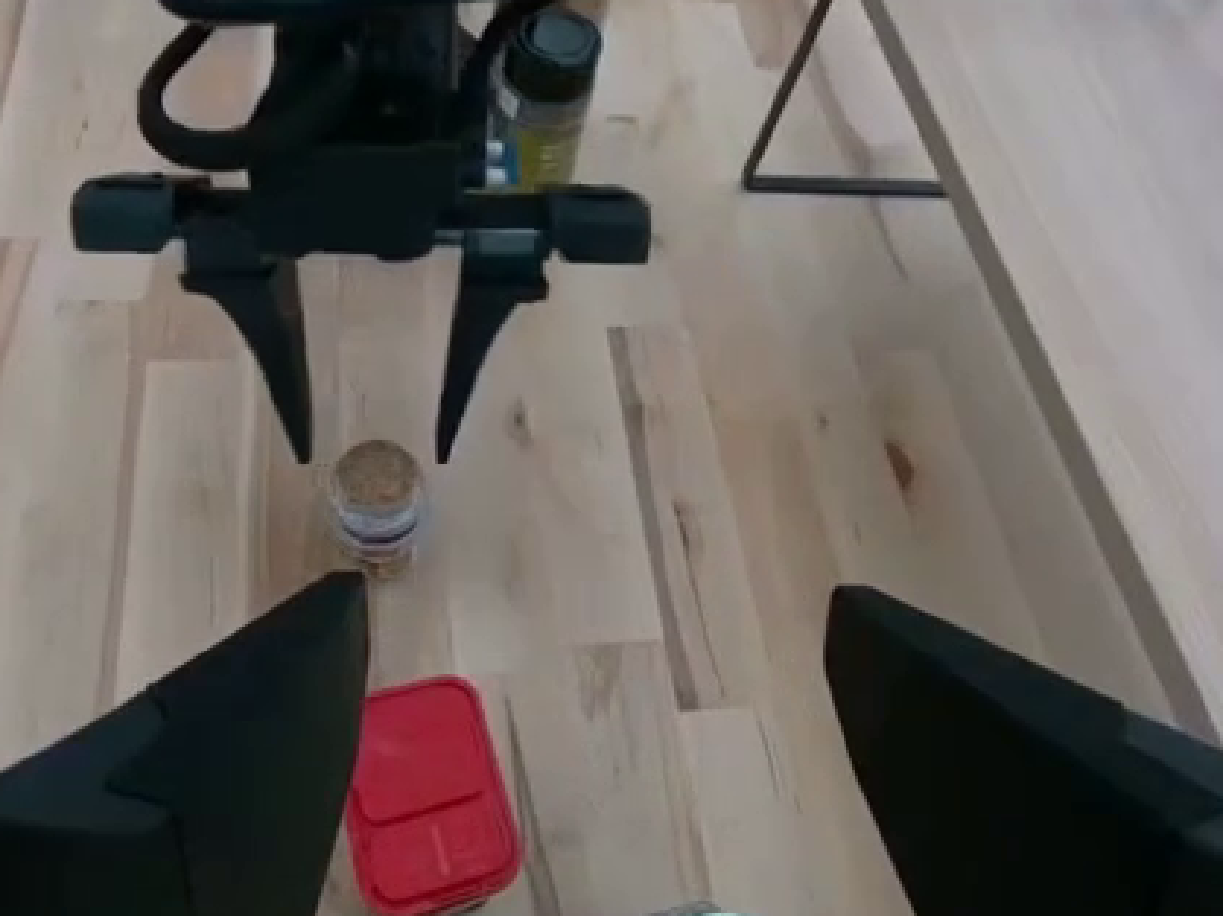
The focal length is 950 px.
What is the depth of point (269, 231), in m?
0.253
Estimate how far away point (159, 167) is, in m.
0.495
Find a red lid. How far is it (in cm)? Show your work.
Pixel: (430, 803)
Opposite edges: (391, 688), (451, 908)
Apparent span = √((451 − 391)² + (908 − 688)²) = 228 px
Physical span ≈ 6.5 cm
Distance = focal length × physical span ÷ apparent span = 950 × 6.5 ÷ 228 = 27.1 cm
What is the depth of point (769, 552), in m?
0.429
